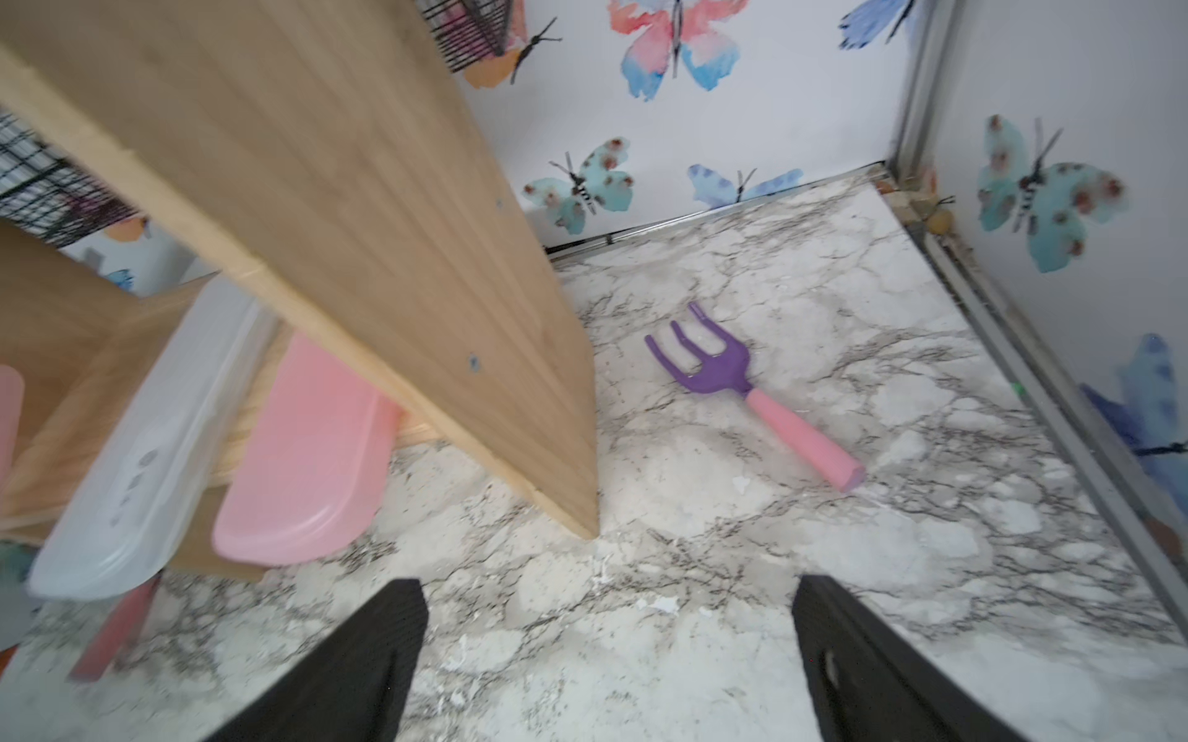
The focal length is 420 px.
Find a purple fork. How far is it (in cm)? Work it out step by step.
Position in the image: (724, 369)
Edges: (673, 331), (853, 487)
Span in the image = sqrt((853 - 673)^2 + (487 - 331)^2) = 238 px
True span ≈ 20.5 cm
Depth = focal length * true span / span in the image = 420 * 20.5 / 238 = 36.2 cm
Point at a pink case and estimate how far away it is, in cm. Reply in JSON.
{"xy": [307, 488], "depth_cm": 17.7}
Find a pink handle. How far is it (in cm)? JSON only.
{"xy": [839, 467], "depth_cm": 31.1}
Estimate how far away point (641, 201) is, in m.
0.558
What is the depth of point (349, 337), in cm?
15.0
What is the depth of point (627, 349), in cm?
45.8
